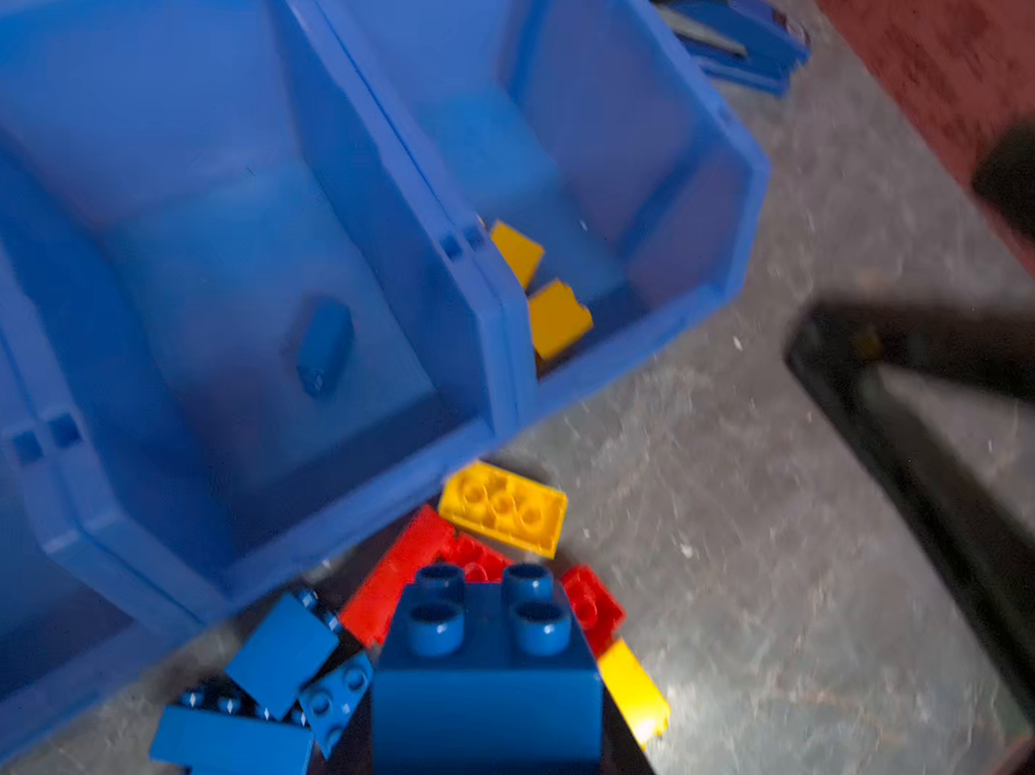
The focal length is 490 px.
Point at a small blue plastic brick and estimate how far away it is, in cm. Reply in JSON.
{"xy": [325, 342], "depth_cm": 25.2}
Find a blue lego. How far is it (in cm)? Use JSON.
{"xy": [490, 694], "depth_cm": 6.7}
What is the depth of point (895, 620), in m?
0.300
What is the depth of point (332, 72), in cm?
20.3
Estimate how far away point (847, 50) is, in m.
0.434
